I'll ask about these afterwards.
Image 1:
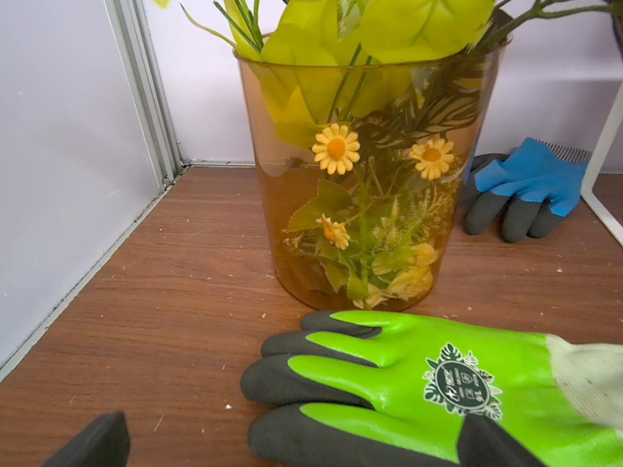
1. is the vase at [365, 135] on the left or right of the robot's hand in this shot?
Right.
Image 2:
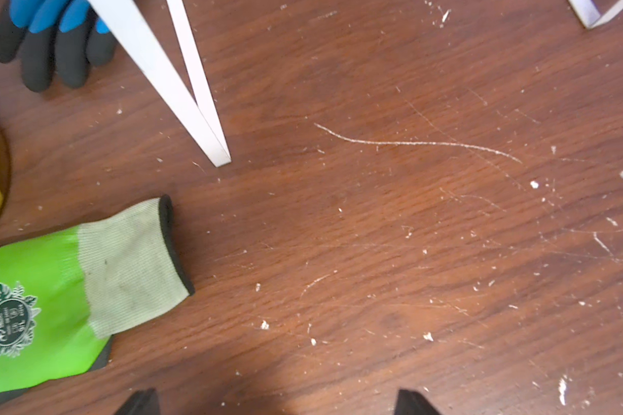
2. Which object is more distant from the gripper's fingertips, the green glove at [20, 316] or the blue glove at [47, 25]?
The blue glove.
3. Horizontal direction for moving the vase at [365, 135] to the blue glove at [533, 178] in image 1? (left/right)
Right.
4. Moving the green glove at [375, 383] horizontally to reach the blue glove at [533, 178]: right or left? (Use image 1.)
Right.
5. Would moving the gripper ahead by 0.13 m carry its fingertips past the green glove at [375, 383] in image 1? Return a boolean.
True
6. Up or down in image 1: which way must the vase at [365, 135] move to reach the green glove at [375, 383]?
Down.
